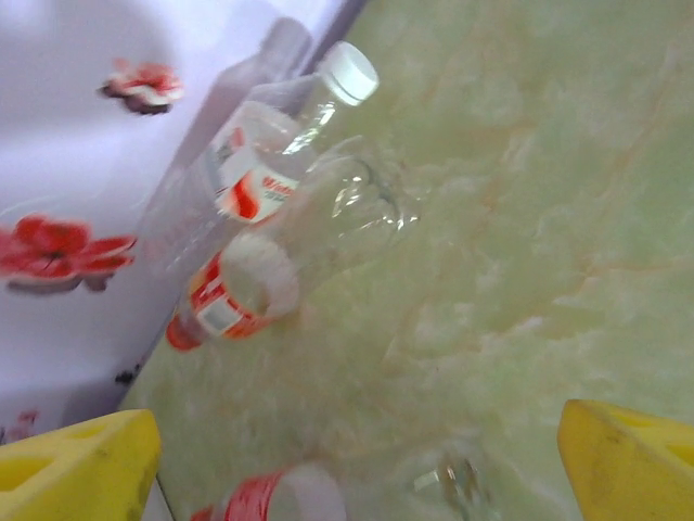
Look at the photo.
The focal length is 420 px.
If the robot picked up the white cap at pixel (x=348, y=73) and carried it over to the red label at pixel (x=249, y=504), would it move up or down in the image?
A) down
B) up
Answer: A
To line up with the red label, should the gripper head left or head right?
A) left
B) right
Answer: A
